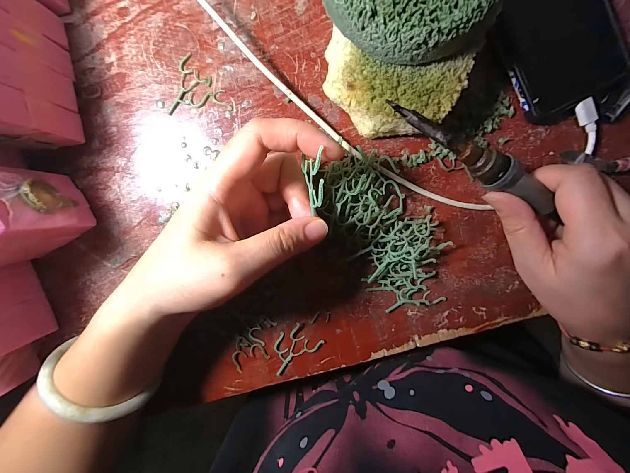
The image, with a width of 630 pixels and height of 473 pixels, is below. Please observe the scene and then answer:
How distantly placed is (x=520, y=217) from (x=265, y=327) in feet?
0.661

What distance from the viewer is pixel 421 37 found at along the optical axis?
14.8 cm

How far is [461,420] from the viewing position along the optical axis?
0.639ft

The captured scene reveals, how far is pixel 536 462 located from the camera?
6.79 inches

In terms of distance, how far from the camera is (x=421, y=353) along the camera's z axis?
10.02 inches

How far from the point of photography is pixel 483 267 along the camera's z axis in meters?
0.226

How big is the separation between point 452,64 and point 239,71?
0.147 meters

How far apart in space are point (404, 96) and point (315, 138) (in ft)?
0.239

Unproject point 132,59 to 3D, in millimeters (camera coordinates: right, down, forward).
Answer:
(-137, -133, 209)

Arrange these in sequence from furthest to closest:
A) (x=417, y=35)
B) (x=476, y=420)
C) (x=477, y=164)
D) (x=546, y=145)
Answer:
1. (x=546, y=145)
2. (x=476, y=420)
3. (x=477, y=164)
4. (x=417, y=35)

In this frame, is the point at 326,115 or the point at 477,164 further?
the point at 326,115

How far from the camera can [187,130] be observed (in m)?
0.215

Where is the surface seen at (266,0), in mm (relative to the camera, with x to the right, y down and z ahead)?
(-36, -172, 204)

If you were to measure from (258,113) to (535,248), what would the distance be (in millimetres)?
217

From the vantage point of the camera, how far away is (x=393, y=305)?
0.747ft

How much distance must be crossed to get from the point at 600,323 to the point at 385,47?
0.224 m

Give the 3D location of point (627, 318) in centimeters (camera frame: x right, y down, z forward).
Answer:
(20.0, 5.2, 17.8)

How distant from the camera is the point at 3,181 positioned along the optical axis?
163 millimetres

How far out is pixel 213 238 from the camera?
150 mm

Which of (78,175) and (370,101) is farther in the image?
(78,175)

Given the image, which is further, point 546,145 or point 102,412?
point 546,145

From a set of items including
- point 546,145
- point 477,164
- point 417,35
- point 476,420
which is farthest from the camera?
point 546,145

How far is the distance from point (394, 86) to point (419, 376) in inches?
8.49
